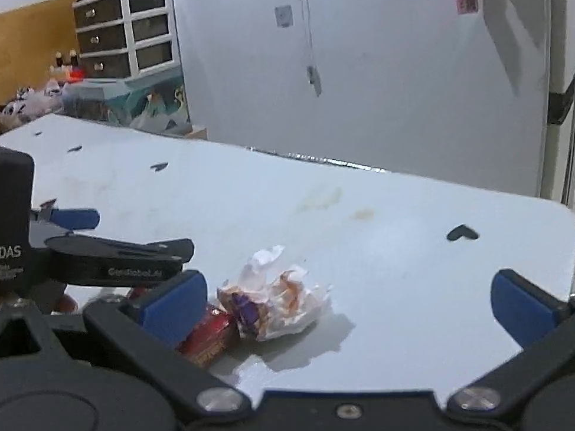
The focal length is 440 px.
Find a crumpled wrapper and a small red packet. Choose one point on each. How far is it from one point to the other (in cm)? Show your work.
Crumpled wrapper: at (279, 301), depth ≈ 26.6 cm
Small red packet: at (206, 336), depth ≈ 25.5 cm
Offset across the image ≈ 5.3 cm
Depth offset = 26.6 - 25.5 = 1.1 cm
Distance = √(offset across the image² + depth offset²) = √(5.3² + 1.1²) = 5.4 cm
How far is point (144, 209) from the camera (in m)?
0.468
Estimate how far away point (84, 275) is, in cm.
23.4
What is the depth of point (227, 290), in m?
0.271
